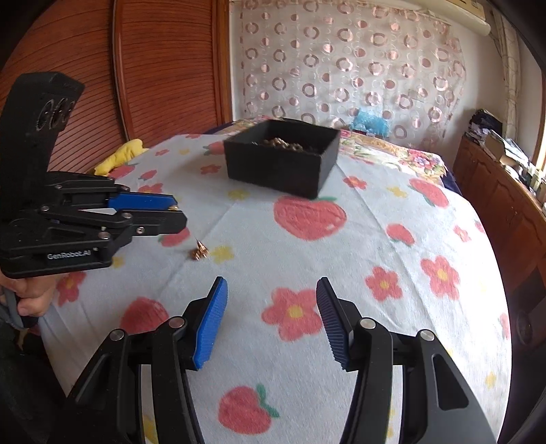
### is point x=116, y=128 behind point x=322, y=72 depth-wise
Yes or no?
No

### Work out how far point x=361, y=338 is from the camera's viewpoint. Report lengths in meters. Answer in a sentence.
Seen from the camera, point x=361, y=338 lies at a depth of 0.069 m.

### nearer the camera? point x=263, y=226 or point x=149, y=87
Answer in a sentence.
Looking at point x=263, y=226 and point x=149, y=87, the camera sits closer to point x=263, y=226.

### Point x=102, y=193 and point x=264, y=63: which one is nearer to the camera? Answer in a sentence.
From the camera's viewpoint, the closer of point x=102, y=193 and point x=264, y=63 is point x=102, y=193.

